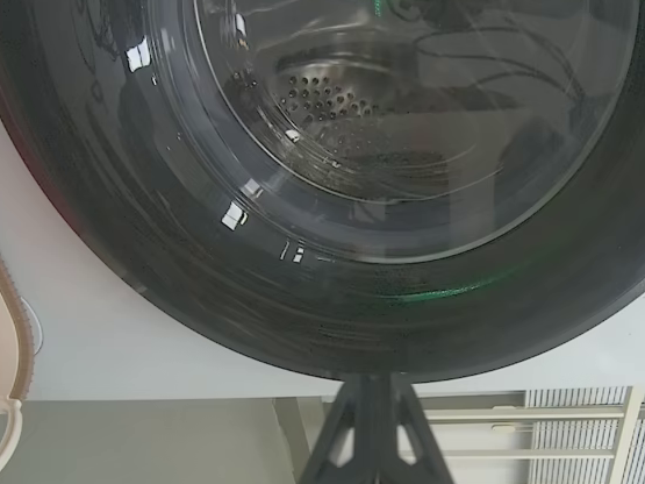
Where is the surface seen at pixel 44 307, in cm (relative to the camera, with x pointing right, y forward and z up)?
(-23.5, 49.6, -5.7)

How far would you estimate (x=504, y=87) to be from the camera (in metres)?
0.378

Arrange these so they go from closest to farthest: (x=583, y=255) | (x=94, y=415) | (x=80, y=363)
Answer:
(x=583, y=255)
(x=80, y=363)
(x=94, y=415)

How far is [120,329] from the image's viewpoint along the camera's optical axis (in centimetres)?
49.9

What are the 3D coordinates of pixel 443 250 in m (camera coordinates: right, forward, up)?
(0.089, 0.414, -0.007)

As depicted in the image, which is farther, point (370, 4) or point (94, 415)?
point (94, 415)

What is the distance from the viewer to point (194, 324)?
0.429 metres

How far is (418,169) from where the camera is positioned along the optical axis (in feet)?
1.370

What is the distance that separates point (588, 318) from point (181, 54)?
13.32 inches

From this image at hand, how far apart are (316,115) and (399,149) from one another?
6.5 cm

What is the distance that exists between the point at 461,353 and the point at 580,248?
114mm

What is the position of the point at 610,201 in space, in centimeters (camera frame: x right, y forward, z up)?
(19.1, 36.4, 2.7)

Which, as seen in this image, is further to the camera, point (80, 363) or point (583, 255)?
point (80, 363)

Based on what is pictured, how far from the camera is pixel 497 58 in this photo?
1.226 feet

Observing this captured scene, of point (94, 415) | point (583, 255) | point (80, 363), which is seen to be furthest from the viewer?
point (94, 415)

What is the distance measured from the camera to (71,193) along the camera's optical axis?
0.389 metres

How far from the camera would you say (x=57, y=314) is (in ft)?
1.637

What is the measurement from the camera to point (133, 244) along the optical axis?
1.313 feet

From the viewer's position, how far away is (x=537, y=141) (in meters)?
0.380

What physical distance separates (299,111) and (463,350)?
0.214 meters

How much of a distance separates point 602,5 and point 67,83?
0.324 metres

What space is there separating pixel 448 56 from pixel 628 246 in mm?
176
